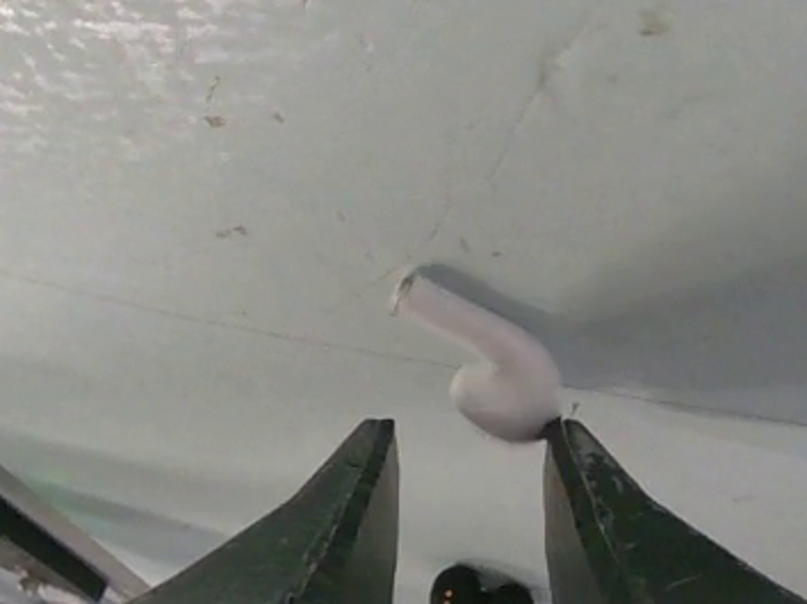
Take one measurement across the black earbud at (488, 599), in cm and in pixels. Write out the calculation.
Physical size ≈ 2.5 cm
Edge pixels: (431, 595), (531, 603)
Apparent size = √((531 − 431)² + (603 − 595)²) = 100 px
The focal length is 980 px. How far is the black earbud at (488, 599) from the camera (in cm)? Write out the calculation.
Depth = focal length × physical size / apparent size = 980 × 2.5 / 100 = 24.5 cm
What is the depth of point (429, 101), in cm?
11.3
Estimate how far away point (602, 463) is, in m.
0.118
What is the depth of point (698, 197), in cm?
11.0
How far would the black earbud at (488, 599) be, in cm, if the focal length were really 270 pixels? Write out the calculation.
Depth = focal length × physical size / apparent size = 270 × 2.5 / 100 = 6.8 cm
